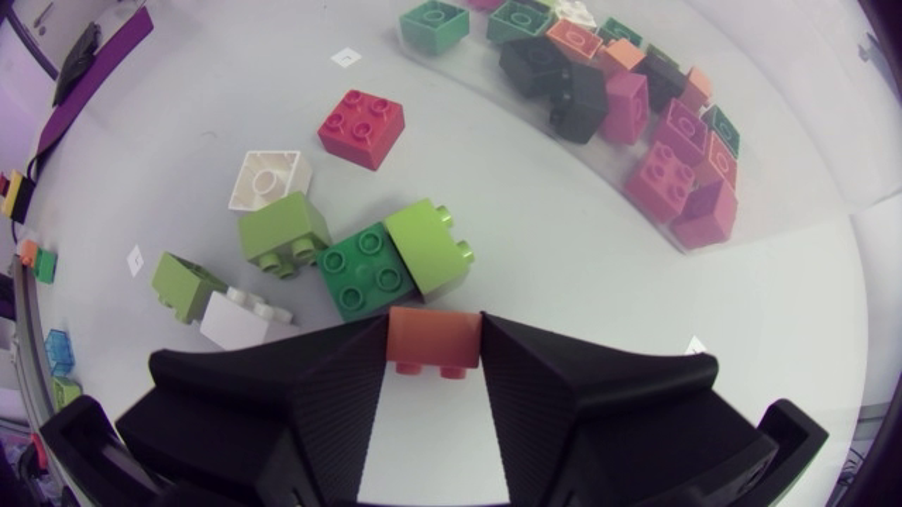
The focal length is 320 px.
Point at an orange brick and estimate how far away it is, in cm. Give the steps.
Location: (433, 338)
Opposite edges: (431, 365), (436, 310)
Apparent size = sqrt((436 - 431)**2 + (365 - 310)**2) = 55 px
True size ~ 1.8 cm
Depth = focal length * true size / apparent size = 320 * 1.8 / 55 = 10.5 cm
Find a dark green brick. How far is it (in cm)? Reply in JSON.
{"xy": [365, 272], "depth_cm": 12.2}
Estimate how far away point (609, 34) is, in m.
0.083
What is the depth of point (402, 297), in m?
0.122
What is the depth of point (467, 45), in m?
0.141
